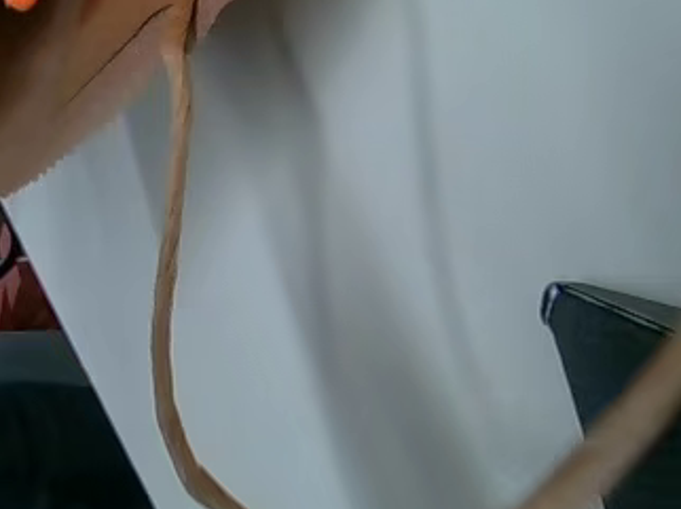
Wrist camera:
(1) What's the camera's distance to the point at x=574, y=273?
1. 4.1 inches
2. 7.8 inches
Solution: 1. 4.1 inches
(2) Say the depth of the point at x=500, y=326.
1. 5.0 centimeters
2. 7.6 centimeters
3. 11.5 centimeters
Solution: 3. 11.5 centimeters
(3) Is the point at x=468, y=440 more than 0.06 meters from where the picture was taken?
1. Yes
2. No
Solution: 1. Yes
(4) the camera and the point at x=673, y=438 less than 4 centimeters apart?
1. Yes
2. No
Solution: 2. No
